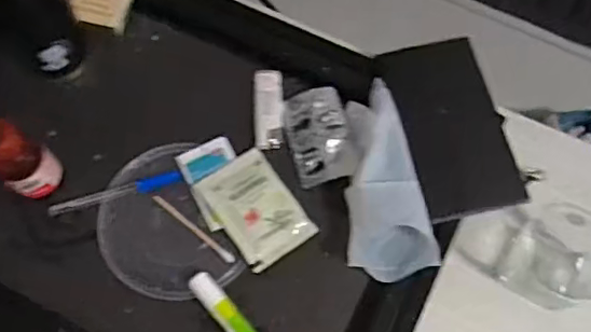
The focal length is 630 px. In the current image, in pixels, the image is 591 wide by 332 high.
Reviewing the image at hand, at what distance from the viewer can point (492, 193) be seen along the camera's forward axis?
1.855 ft

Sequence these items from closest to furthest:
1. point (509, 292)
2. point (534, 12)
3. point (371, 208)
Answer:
1. point (371, 208)
2. point (509, 292)
3. point (534, 12)

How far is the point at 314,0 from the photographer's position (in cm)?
127.8

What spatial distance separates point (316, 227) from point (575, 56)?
89.5 centimetres

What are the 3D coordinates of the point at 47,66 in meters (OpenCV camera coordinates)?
(-0.228, -0.092, 0.576)

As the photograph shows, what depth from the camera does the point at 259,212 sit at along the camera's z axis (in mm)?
564

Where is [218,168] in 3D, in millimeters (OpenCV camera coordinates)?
(-71, 2, 578)

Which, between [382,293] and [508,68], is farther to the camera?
[508,68]

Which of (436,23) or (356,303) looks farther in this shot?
(436,23)

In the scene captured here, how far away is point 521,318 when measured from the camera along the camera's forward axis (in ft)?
1.885

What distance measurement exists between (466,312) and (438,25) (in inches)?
32.98

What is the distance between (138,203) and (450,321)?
306 millimetres

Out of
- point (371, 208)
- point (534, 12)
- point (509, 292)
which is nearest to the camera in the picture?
point (371, 208)

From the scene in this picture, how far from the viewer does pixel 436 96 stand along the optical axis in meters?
0.587

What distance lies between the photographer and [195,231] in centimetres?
56.2

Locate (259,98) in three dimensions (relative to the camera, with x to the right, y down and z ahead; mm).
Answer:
(-35, -65, 608)

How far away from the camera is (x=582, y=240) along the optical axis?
59.9 centimetres

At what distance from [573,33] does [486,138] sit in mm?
772

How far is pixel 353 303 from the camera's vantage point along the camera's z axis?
0.549m

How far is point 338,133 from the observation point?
58.8 cm

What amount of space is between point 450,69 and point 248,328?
29.9 centimetres

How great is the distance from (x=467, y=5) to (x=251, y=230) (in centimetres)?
88.5

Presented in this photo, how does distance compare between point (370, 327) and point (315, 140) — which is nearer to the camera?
point (370, 327)
